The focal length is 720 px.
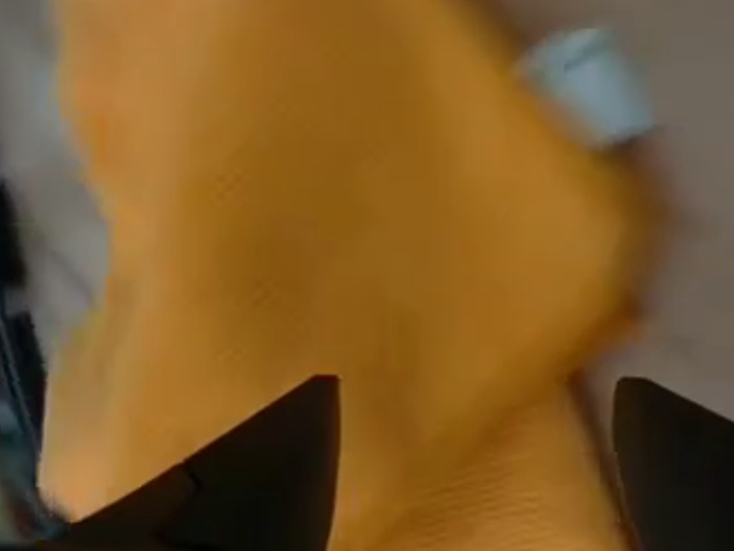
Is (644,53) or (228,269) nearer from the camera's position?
(644,53)

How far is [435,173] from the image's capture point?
0.463ft

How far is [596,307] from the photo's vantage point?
0.125m

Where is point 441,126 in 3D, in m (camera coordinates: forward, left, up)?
(0.139, -0.015, 0.029)

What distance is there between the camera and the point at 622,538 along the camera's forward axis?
139 mm

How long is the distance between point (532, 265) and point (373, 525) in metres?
0.073

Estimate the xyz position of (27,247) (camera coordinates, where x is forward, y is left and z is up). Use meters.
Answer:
(0.509, 0.231, 0.019)

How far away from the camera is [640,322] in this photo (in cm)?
12.7

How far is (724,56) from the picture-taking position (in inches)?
3.97

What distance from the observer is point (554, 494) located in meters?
0.142

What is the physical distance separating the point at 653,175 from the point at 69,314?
43.1 cm

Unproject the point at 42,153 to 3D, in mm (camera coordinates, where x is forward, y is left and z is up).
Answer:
(404, 175, 66)

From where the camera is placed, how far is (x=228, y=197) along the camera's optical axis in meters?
0.167

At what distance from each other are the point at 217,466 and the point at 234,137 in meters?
0.104

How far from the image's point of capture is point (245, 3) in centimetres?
15.7

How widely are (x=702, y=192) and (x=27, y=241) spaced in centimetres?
48.3

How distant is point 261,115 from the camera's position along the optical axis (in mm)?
160

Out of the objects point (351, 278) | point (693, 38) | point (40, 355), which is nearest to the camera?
point (693, 38)

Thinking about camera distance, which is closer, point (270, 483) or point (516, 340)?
point (270, 483)

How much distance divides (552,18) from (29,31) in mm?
312

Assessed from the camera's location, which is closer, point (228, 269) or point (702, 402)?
point (702, 402)

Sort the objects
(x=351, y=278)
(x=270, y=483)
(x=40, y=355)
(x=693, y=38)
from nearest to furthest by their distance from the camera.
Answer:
(x=270, y=483) < (x=693, y=38) < (x=351, y=278) < (x=40, y=355)

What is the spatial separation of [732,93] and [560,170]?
31 mm
